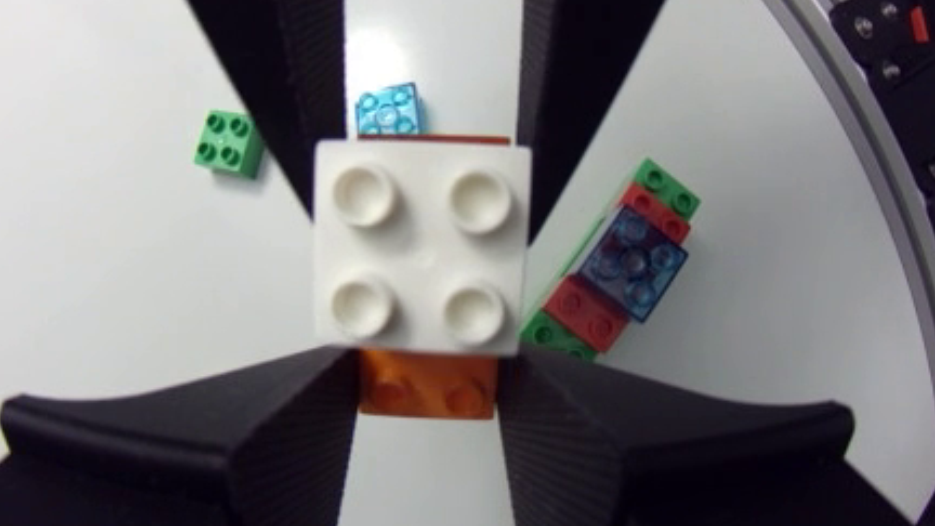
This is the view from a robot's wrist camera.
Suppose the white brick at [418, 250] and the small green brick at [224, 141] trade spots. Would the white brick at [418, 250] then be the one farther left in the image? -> yes
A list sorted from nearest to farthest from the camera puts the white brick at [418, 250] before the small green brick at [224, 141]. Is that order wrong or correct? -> correct
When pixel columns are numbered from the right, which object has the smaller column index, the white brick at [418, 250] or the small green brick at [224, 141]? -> the white brick
